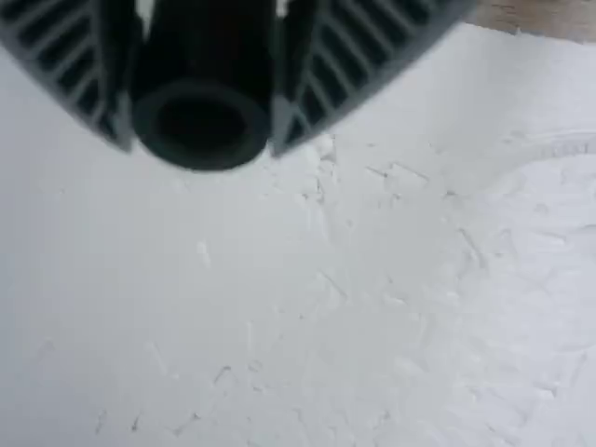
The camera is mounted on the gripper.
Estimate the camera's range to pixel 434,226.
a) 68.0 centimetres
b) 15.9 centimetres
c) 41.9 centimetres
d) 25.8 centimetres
d) 25.8 centimetres
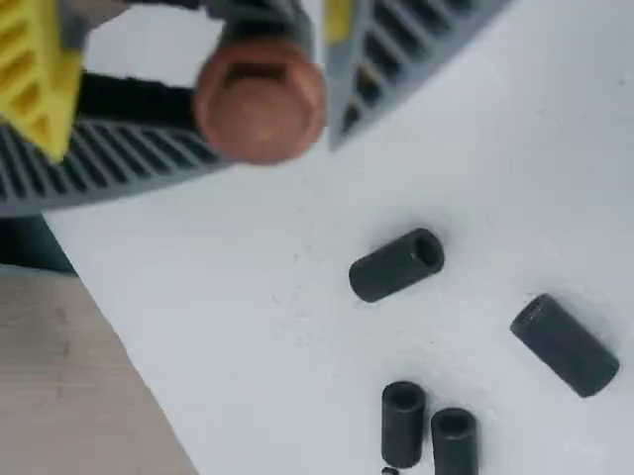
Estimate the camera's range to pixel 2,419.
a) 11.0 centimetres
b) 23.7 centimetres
b) 23.7 centimetres
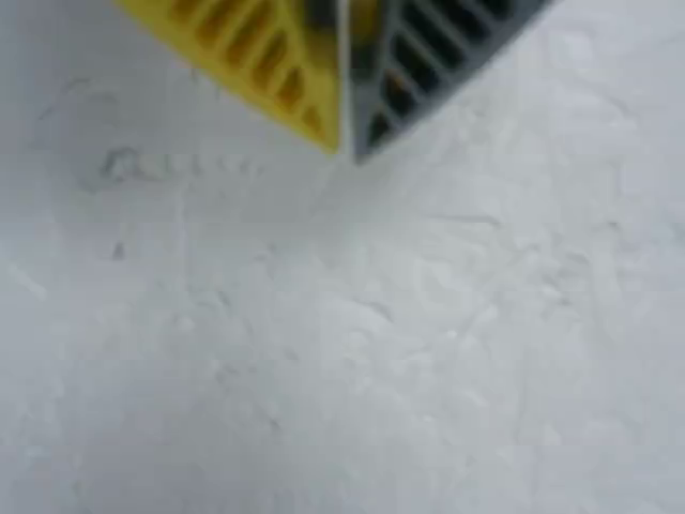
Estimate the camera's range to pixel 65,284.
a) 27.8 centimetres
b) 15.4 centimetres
b) 15.4 centimetres
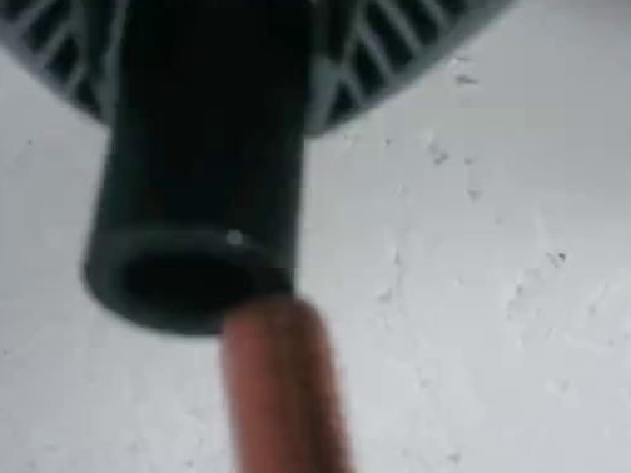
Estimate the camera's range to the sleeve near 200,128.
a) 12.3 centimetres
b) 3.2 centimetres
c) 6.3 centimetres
c) 6.3 centimetres
